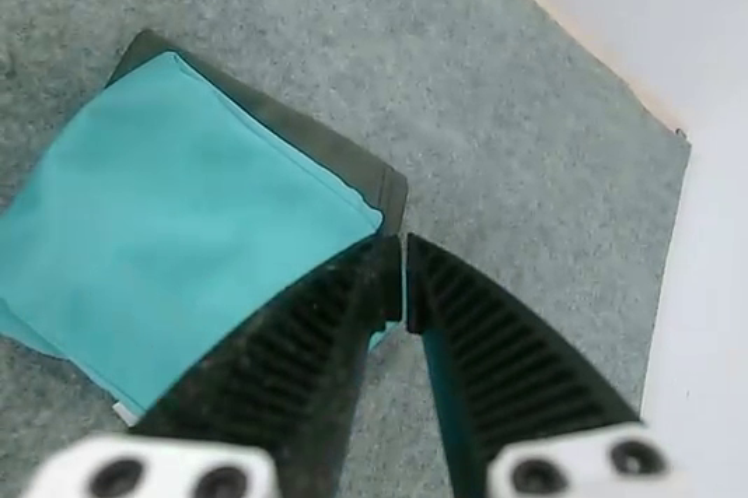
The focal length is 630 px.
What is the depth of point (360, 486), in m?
0.366
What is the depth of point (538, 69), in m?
0.498
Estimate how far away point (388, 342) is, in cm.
38.7
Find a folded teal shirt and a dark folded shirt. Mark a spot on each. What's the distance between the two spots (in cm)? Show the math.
Folded teal shirt: at (168, 217), depth ≈ 28.7 cm
Dark folded shirt: at (329, 146), depth ≈ 36.2 cm
Offset across the image ≈ 6.8 cm
Depth offset = 36.2 − 28.7 = 7.5 cm
Total distance = √(offset across the image² + depth offset²) = √(6.8² + 7.5²) = 10.1 cm
